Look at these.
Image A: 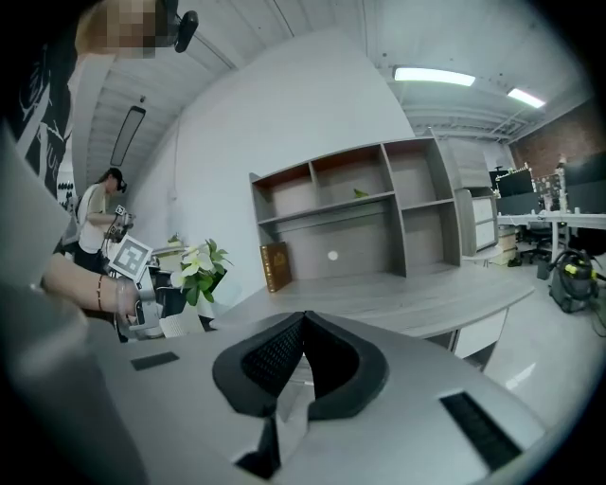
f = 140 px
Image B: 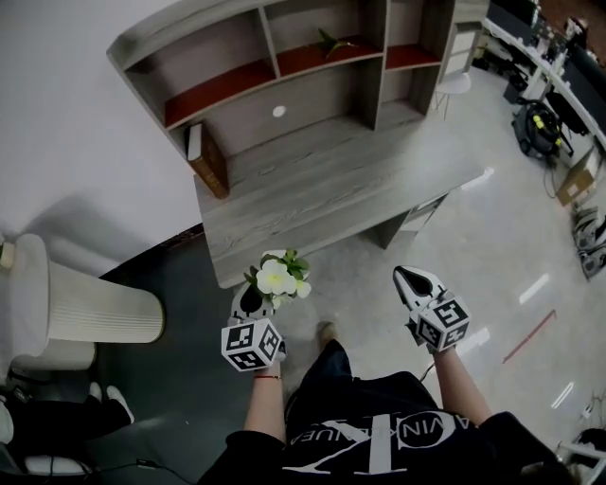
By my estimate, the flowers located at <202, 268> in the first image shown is 193 mm from the camera.
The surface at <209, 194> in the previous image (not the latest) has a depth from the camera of 949 mm.
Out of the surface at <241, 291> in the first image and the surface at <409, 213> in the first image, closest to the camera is the surface at <409, 213> in the first image.
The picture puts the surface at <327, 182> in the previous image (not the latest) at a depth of 676 mm.
